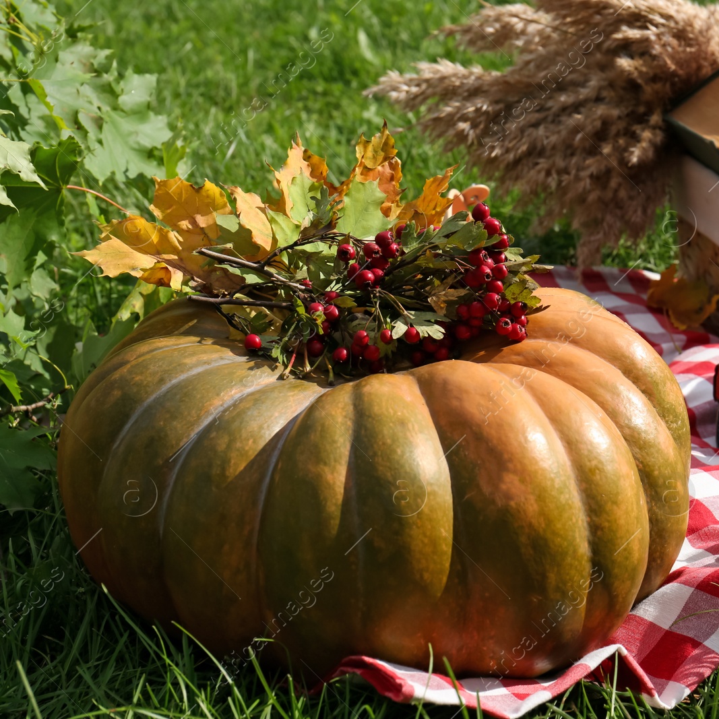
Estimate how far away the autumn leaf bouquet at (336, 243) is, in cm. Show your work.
Edge pixels: (102, 273), (487, 205)
Physical size: about 27.0 cm
Size in the image = sqrt((487 - 102)^2 + (273 - 205)^2) = 391 px
Focal length: about 3530 px
Distance from the camera = focal length * physical size / size in the image = 3530 * 27.0 / 391 = 243.8 cm
